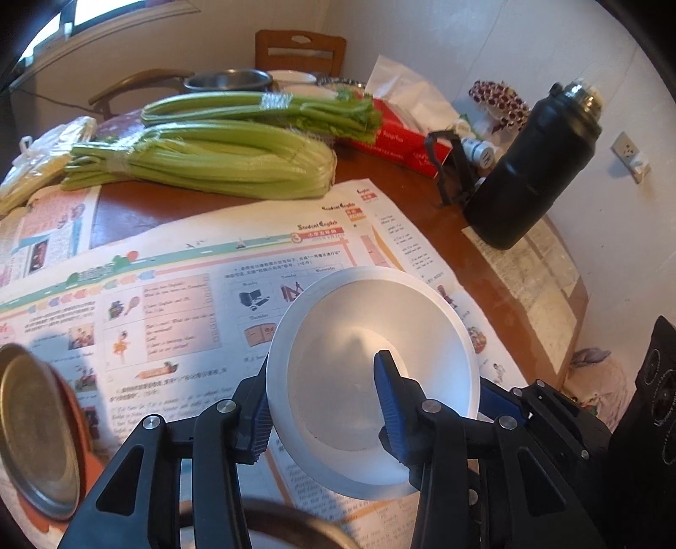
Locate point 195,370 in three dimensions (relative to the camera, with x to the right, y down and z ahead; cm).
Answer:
(-9.8, 5.8, 16.1)

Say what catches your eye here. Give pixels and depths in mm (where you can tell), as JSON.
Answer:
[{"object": "red tissue box", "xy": [397, 139], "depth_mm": 333}, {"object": "steel bowl", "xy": [228, 80], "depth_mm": 345}, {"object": "wooden chair", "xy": [300, 47]}, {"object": "white bowl", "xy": [380, 321], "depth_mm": 149}, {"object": "tall black flask", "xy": [532, 169], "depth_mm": 225}, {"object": "newspaper", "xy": [169, 270], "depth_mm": 193}]

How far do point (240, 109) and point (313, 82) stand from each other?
0.235 metres

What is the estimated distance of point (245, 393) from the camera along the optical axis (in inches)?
3.36

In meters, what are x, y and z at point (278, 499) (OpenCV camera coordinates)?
(-0.037, 0.142, 0.130)

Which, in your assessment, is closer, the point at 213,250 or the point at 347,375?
the point at 347,375

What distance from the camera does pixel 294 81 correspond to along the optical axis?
0.382m

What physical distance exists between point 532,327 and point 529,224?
0.146m

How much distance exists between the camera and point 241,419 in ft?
0.239

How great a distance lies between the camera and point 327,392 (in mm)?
136

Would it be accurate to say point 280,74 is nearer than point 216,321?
No

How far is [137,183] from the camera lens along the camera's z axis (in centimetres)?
23.7

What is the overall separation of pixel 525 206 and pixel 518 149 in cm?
7.6

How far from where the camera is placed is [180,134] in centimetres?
21.9

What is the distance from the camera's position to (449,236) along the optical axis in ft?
1.031

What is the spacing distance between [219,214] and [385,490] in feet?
0.856

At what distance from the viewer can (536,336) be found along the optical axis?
0.270 metres

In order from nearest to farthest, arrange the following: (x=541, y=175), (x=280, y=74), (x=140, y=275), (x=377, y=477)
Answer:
(x=377, y=477)
(x=140, y=275)
(x=541, y=175)
(x=280, y=74)
